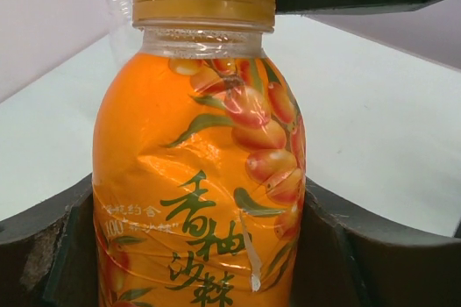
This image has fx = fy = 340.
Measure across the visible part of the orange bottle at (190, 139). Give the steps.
Actual size ~ 6.1 cm
Endpoints: (94, 139), (304, 139)
Apparent size = 304 - 94 = 210 px
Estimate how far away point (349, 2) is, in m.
0.13
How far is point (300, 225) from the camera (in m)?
0.10
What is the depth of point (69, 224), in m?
0.09
